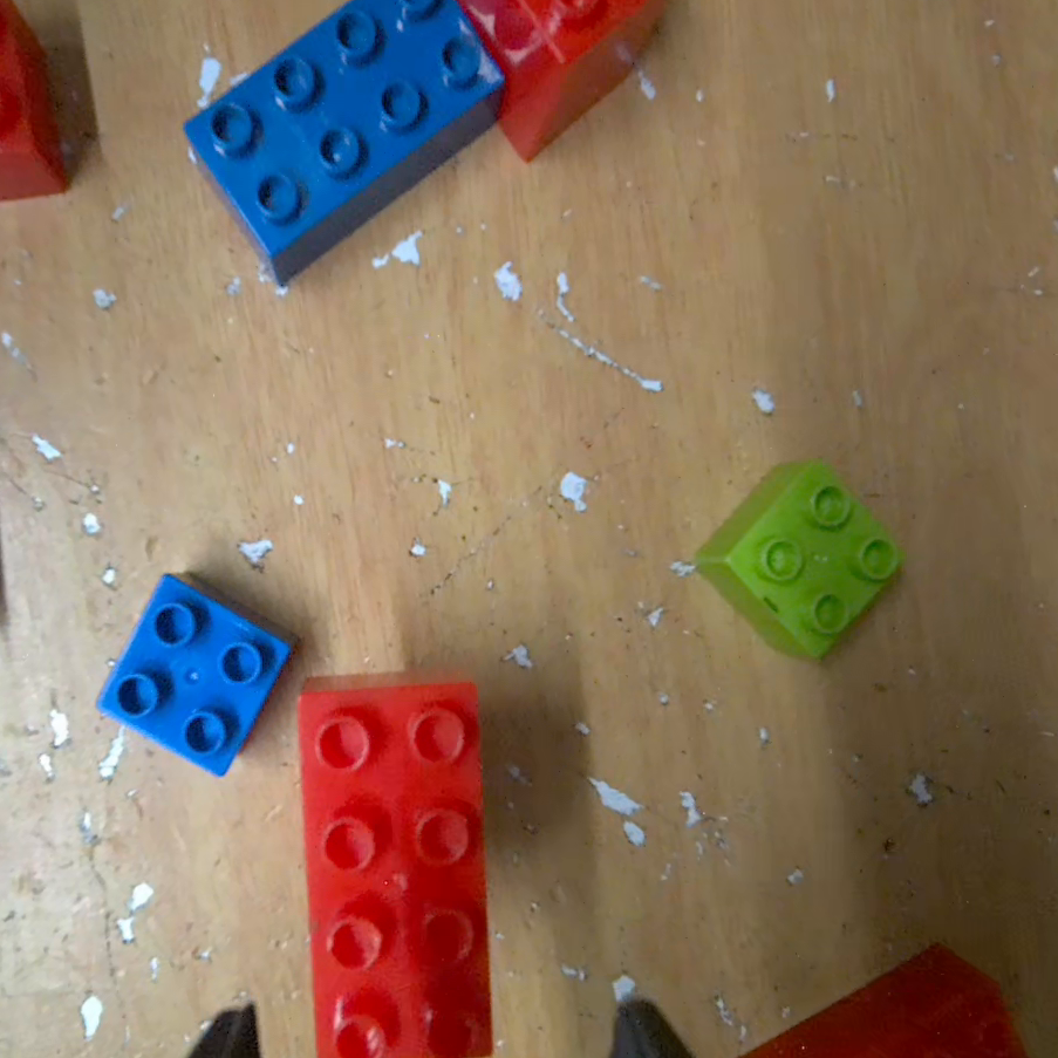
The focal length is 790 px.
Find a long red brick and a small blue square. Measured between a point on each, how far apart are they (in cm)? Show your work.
Long red brick: at (395, 871), depth ≈ 13.4 cm
Small blue square: at (197, 673), depth ≈ 17.0 cm
Difference in the image plane ≈ 5.2 cm
Depth difference = 17.0 - 13.4 = 3.6 cm
Straight-line distance = √(difference in the image plane² + depth difference²) = √(5.2² + 3.6²) = 6.3 cm
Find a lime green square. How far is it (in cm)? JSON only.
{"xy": [803, 558], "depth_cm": 17.5}
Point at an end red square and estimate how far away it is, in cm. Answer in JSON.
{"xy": [564, 16], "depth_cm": 15.0}
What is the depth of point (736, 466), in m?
0.196
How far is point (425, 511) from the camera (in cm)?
19.0
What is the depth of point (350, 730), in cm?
13.3
